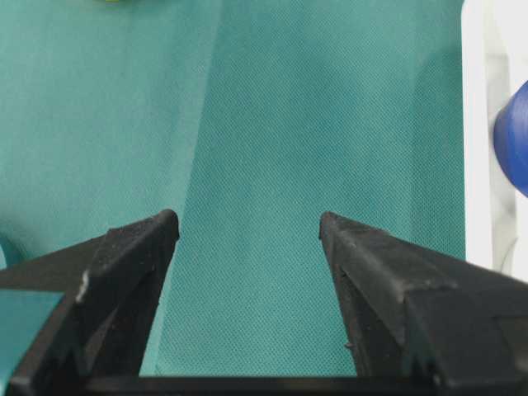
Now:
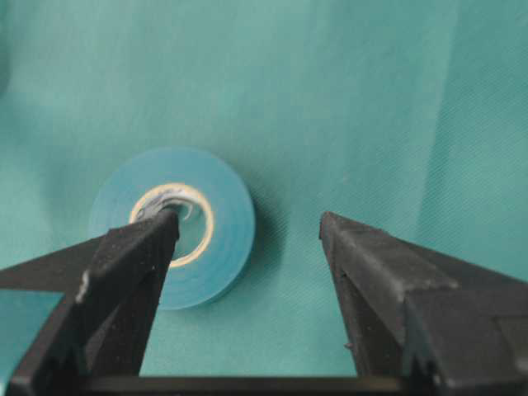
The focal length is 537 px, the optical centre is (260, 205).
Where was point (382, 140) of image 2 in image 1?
[143, 185]
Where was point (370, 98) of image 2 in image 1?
[132, 147]
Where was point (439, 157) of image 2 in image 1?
[195, 196]
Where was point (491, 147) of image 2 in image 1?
[241, 182]
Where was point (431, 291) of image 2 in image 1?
on the gripper
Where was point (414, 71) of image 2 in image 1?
[172, 119]
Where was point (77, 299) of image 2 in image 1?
on the gripper
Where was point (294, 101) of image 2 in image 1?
[60, 156]
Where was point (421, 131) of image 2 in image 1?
[179, 173]
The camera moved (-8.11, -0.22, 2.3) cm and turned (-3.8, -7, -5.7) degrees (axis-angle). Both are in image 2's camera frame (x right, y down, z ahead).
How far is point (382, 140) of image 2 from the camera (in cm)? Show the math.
Match in image 1: (143, 185)
Lens distortion: small
Without the rotation = (143, 185) rotated by (3.8, 7, 5.7) degrees = (214, 142)
Disparity in x = 214 − 382 = -168 px
Pixels from centre = 214 − 260 = -46 px
Depth = (focal length × move right − pixels from centre × move ahead) / disparity = (537 × (-8.11) − (-46) × 2.3) / (-168) = (-4355.07 − (-105.8)) / (-168) = -4249.27 / (-168) = 25.3 cm
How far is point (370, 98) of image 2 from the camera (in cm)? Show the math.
Match in image 1: (132, 147)
Lens distortion: small
Without the rotation = (132, 147) rotated by (3.8, 7, 5.7) degrees = (207, 103)
Disparity in x = 207 − 370 = -163 px
Pixels from centre = 207 − 260 = -53 px
Depth = (focal length × move right − pixels from centre × move ahead) / disparity = (537 × (-8.11) − (-53) × 2.3) / (-163) = (-4355.07 − (-121.9)) / (-163) = -4233.17 / (-163) = 26.0 cm
